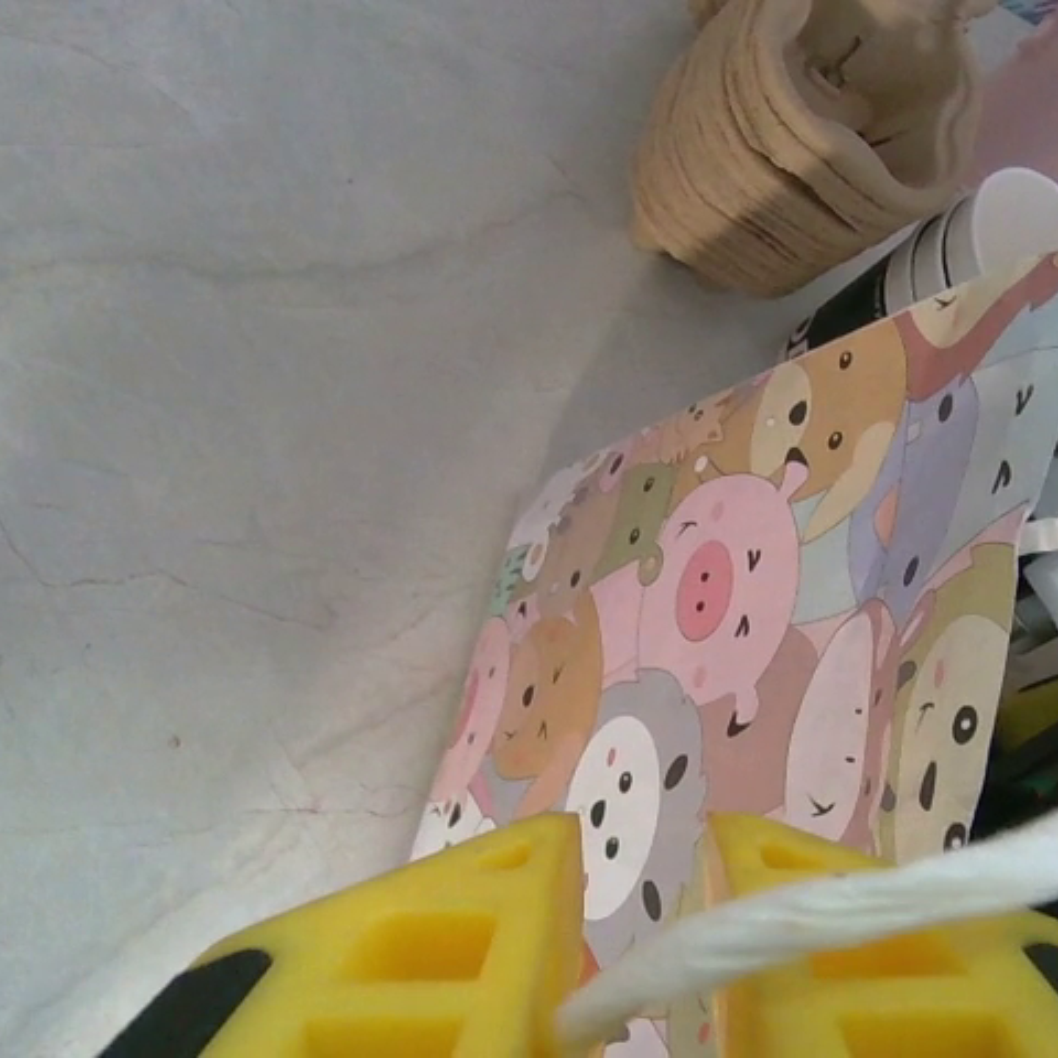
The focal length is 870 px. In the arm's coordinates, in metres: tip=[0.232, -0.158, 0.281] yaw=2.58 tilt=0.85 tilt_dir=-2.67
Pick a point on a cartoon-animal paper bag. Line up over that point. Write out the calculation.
Cartoon-animal paper bag: pixel (750, 611)
Going straight down, the gripper lands at: (271, 782)
Gap right in the picture: about 0.067 m
Gap up in the picture: about 0.041 m
Picture right, in the arm's axes = (cos(yaw), sin(yaw)) = (cos(2.58), sin(2.58)) = (-0.846, 0.533)
Picture up, in the arm's axes = (-sin(yaw), cos(yaw)) = (-0.533, -0.846)
Move = gap right * picture right + gap up * picture up = 0.067 * (-0.846, 0.533) + 0.041 * (-0.533, -0.846) = (-0.079, 0.001) m
Goal = tip + move = (0.232, -0.158) + (-0.079, 0.001) = (0.153, -0.157) m
Distance to move = sqrt((-0.079)^2 + 0.001^2) = 0.079 m
Lined up to begin with (within 0.02 m)? 0.079 >= 0.02, so no
